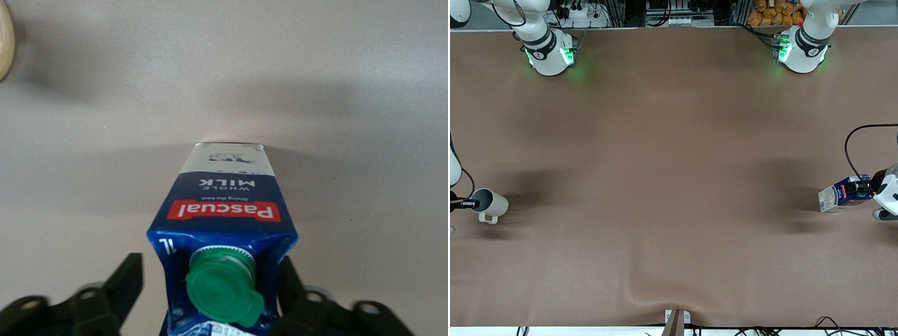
Is the carton at (x=224, y=203) inside 2 cm of the manipulator's finger tips? No.
